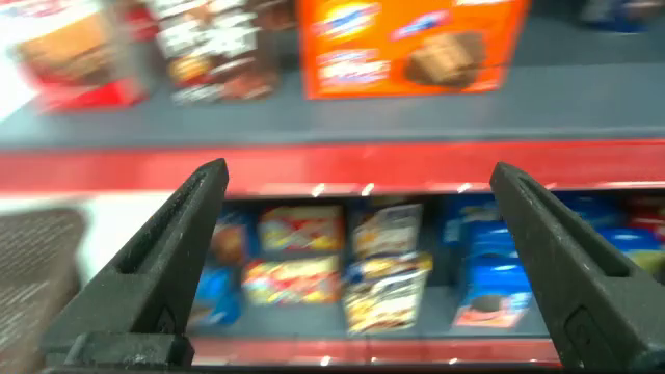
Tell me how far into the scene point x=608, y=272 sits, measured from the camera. about 81 mm
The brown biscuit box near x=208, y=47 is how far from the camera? about 293 mm
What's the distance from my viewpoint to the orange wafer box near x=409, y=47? about 299 mm
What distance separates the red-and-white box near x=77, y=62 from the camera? about 299 mm
